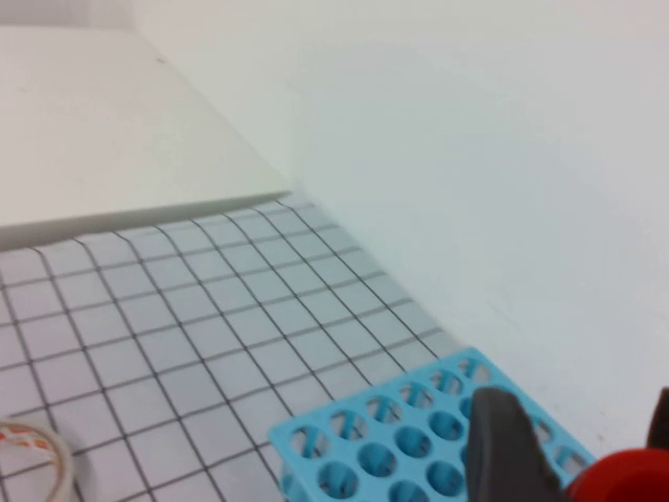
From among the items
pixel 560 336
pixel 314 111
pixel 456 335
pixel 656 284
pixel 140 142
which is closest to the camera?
pixel 656 284

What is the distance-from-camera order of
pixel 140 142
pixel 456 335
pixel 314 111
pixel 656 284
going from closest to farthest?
pixel 656 284 < pixel 456 335 < pixel 314 111 < pixel 140 142

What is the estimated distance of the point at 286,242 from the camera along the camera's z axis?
69.0 cm

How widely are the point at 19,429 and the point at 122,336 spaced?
118 millimetres

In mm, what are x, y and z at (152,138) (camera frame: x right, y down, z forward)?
(-227, -157, 825)

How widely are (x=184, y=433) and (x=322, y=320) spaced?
183 millimetres

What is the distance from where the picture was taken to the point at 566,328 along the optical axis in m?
0.488

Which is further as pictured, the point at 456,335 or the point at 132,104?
the point at 132,104

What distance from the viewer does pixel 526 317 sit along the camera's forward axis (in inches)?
20.35

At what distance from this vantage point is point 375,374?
0.550 metres

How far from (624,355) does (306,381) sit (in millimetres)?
242

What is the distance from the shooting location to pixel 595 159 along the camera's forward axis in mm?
446

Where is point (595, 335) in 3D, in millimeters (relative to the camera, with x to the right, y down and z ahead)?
(198, 56, 468)

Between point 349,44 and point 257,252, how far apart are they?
0.765 ft

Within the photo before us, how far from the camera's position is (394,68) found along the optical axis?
596 mm

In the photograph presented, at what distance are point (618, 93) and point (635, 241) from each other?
100 mm

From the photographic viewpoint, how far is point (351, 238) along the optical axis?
0.711 m

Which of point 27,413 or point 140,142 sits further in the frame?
point 140,142

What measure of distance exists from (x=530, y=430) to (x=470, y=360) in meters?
0.457

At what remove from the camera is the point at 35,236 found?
63.8 cm

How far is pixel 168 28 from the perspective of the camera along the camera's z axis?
1.003 m

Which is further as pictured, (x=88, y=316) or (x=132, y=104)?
(x=132, y=104)

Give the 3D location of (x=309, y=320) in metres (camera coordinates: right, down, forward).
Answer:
(-0.015, 0.058, 0.592)
